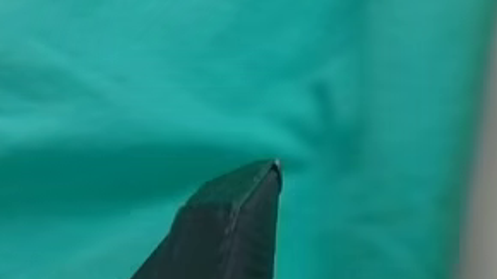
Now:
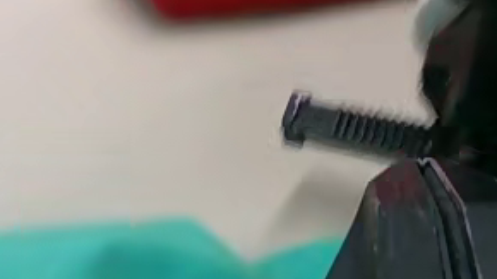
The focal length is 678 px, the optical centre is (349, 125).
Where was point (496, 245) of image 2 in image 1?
on the gripper
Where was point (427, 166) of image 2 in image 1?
on the gripper
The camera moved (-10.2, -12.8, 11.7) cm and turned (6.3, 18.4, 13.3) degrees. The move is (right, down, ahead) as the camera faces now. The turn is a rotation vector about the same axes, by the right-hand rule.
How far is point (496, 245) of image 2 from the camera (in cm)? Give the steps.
Same point in image 1: it moves with the camera, so can't triangulate
Depth by eye ≈ 6.9 cm
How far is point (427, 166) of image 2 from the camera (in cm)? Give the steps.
Same point in image 1: it moves with the camera, so can't triangulate
Depth by eye ≈ 8.7 cm
